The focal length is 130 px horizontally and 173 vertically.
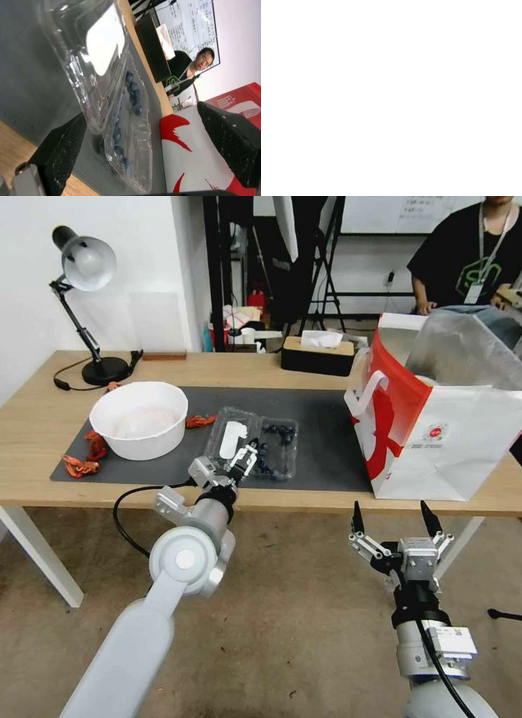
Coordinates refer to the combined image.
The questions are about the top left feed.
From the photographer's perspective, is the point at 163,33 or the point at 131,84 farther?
the point at 163,33

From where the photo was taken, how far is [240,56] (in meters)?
2.626

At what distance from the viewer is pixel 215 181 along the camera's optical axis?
28.7cm

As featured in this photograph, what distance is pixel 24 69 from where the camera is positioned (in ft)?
0.366

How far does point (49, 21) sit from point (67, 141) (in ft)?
0.373

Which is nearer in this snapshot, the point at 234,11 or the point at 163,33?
the point at 163,33

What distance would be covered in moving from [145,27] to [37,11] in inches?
18.35

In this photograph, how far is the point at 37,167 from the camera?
6.6cm

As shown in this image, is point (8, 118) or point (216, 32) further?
point (216, 32)

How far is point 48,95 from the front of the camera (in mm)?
124

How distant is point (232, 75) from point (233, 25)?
78.8 centimetres

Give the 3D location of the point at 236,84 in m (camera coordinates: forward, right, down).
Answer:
(2.881, 2.316, -0.259)

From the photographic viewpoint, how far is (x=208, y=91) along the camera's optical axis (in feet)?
9.913

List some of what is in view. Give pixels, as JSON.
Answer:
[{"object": "lid", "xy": [101, 49]}]

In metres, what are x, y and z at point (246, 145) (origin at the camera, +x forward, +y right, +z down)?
(0.069, 0.061, 0.018)

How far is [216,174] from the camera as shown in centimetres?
29.1

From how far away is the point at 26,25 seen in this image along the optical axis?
4.87 inches
